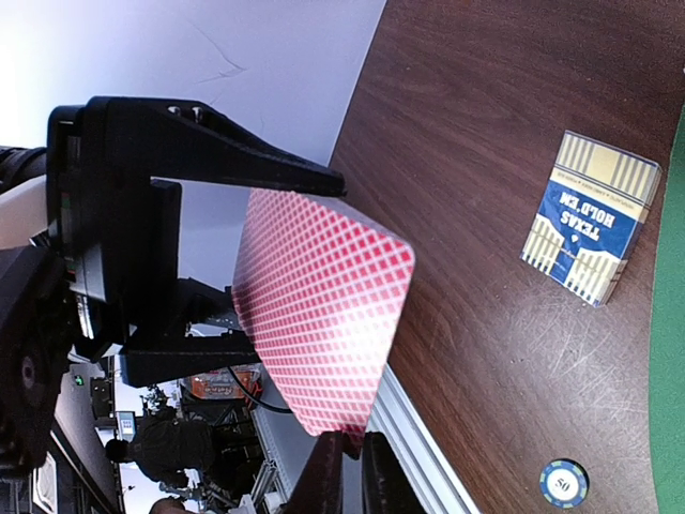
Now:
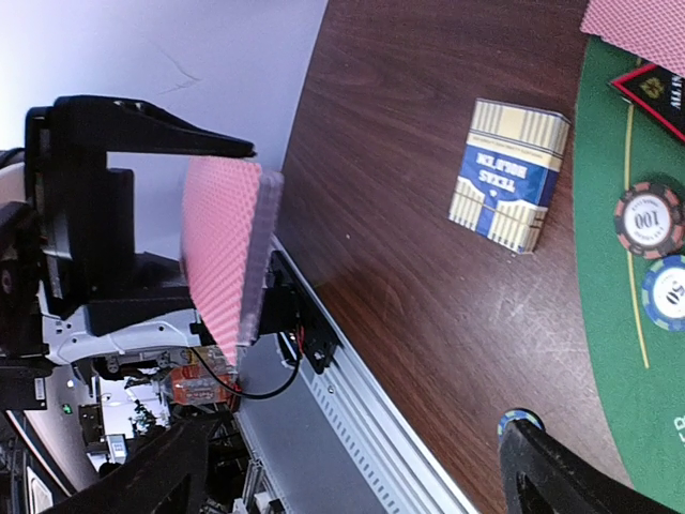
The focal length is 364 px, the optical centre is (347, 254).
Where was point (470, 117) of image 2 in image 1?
[554, 149]
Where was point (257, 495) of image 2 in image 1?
[267, 494]
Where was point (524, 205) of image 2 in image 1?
[608, 257]
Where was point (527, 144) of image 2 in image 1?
[618, 190]
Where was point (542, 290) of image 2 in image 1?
[609, 345]
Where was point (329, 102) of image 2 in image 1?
[385, 106]
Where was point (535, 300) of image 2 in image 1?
[601, 354]
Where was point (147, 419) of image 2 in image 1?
[158, 397]
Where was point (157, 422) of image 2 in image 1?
[168, 402]
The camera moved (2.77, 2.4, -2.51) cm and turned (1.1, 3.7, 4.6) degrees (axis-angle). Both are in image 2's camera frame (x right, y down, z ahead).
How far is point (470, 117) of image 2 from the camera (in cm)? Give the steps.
In image 1: (554, 149)
Lens distortion: too large to triangulate
Depth by eye: about 25.6 cm
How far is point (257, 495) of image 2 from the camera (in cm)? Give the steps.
In image 1: (267, 494)
Lens distortion: too large to triangulate
Depth by eye: about 72.0 cm
